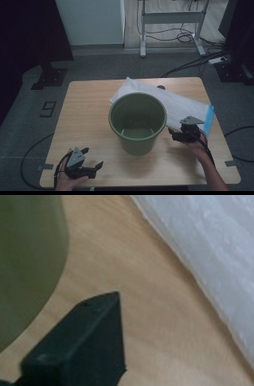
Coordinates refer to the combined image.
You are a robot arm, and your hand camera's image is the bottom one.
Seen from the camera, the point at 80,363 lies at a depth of 7.5 cm.
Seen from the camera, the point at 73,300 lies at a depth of 17.5 cm.
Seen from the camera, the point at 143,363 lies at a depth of 15.0 cm.
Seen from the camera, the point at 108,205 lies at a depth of 21.2 cm.
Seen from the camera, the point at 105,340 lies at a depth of 8.8 cm.
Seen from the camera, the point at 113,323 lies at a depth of 9.5 cm.
